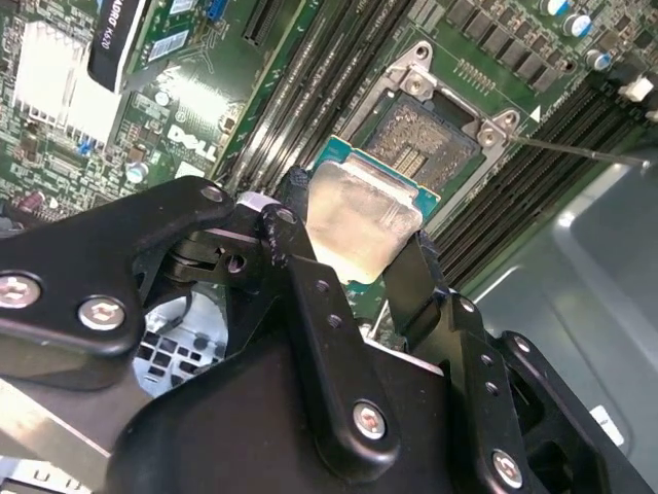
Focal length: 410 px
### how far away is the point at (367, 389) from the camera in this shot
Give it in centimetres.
6.7 centimetres

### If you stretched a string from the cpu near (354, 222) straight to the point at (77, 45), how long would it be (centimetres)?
14.9 centimetres

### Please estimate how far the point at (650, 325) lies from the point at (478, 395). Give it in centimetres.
13.1 centimetres

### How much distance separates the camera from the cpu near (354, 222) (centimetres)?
14.5 centimetres

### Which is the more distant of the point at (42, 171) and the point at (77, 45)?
The point at (42, 171)

